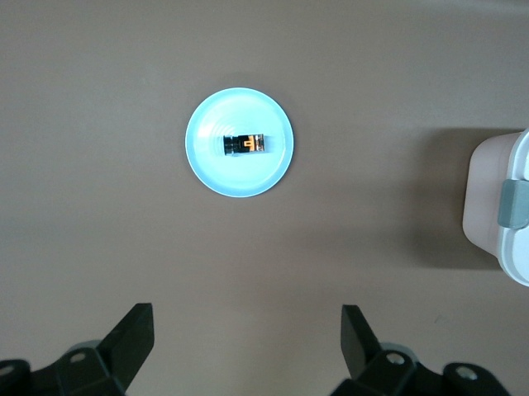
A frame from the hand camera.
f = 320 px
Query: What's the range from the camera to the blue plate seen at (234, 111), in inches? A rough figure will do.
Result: Maybe 22 inches.
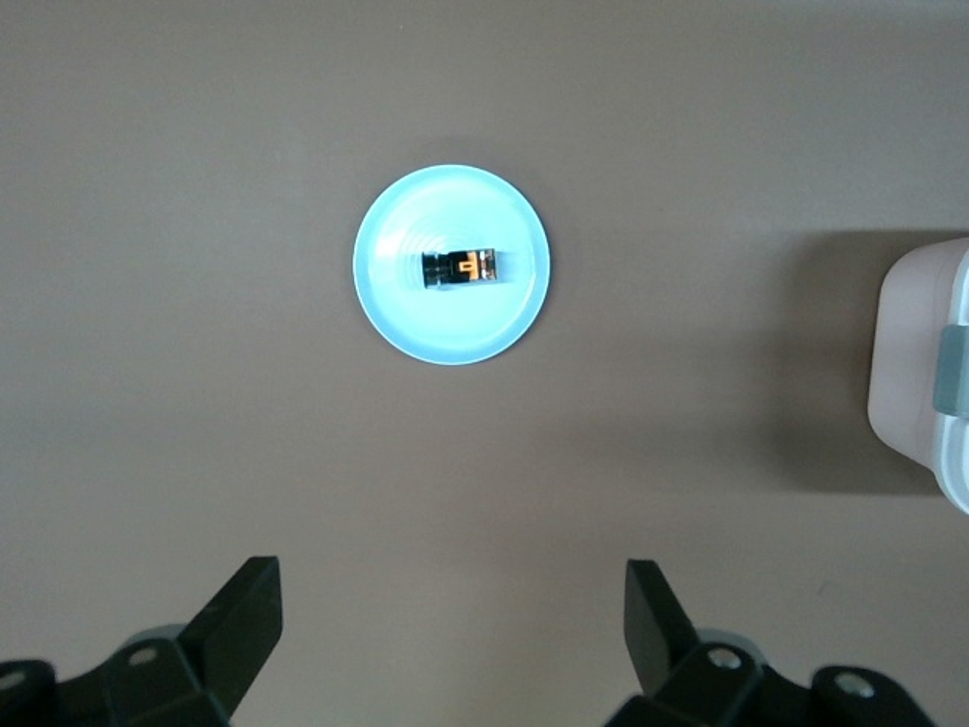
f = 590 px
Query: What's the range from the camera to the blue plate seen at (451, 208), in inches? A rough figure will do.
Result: Maybe 22 inches.
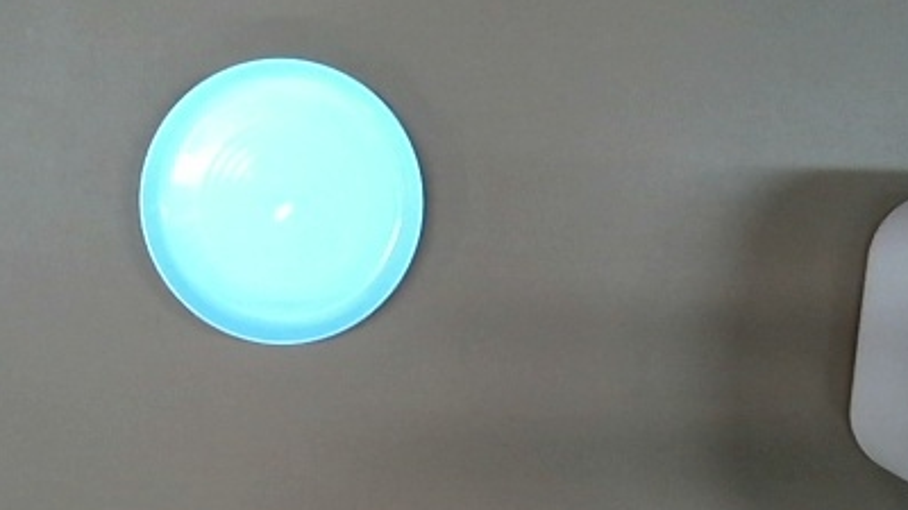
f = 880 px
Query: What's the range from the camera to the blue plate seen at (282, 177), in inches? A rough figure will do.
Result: Maybe 23 inches.
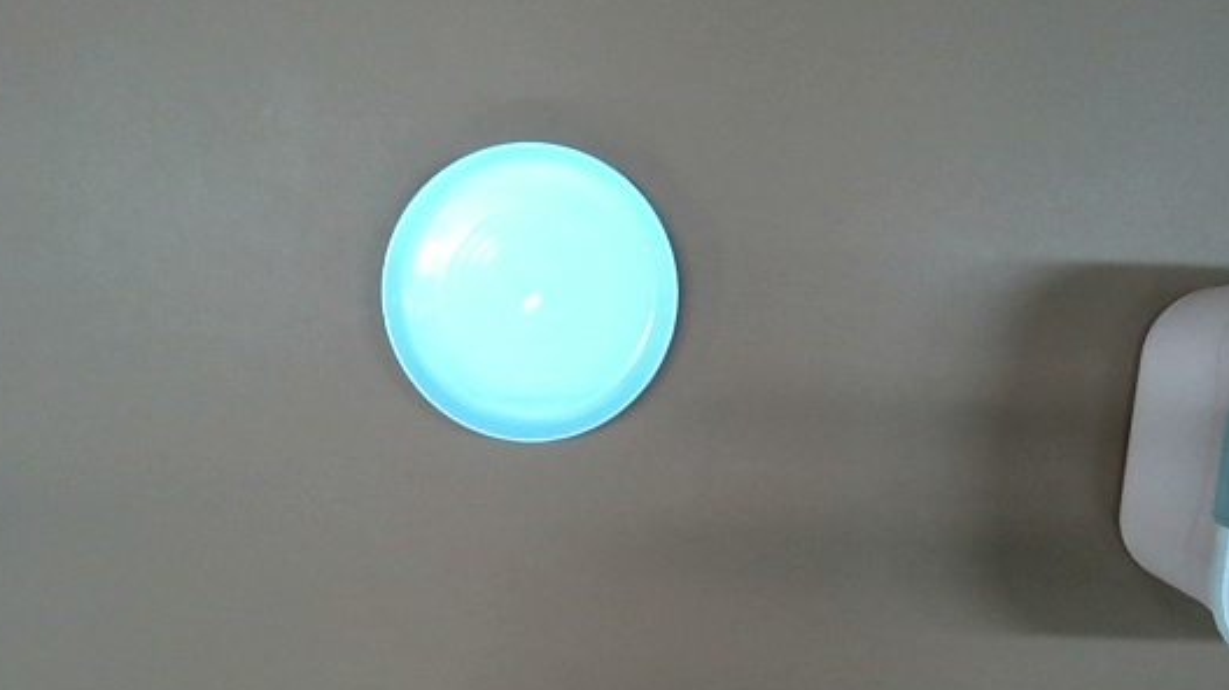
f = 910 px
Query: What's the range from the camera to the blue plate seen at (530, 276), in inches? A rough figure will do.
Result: Maybe 23 inches.
